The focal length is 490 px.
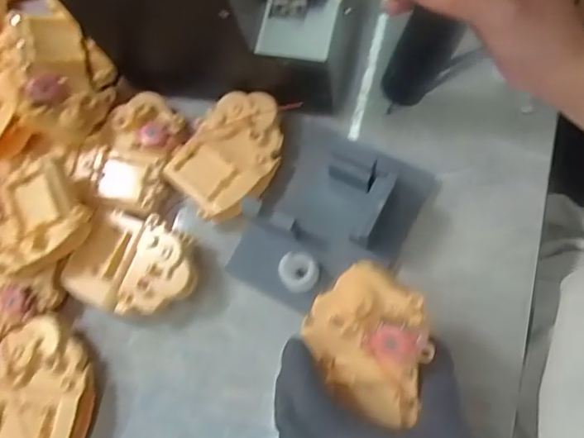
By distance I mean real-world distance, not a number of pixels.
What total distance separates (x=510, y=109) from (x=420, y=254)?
0.443 feet

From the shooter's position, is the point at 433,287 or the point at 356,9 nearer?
the point at 433,287

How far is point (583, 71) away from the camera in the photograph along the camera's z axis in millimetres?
267

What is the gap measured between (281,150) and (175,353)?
17.4 cm

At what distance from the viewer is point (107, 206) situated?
1.237 ft

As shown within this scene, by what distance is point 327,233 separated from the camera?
1.203 feet

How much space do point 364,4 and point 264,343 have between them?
29.4cm

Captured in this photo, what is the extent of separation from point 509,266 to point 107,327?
1.010ft

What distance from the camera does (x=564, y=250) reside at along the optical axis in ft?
1.30

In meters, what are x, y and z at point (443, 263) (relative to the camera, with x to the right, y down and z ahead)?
(0.111, 0.032, 0.356)

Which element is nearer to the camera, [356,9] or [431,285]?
[431,285]

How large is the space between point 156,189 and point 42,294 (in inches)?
4.58

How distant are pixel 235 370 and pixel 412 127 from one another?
23.3 cm

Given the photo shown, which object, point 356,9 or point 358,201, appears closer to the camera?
point 358,201

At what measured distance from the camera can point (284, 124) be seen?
378 millimetres

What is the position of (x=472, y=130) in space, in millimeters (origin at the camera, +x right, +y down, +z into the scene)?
(141, -70, 382)

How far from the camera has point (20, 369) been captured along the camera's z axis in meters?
0.35

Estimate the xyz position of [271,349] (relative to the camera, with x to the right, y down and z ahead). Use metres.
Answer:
(-0.015, 0.097, 0.364)

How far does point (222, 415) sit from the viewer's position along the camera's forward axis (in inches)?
13.88

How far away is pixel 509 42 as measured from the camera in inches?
10.23

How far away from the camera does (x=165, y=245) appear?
13.93 inches
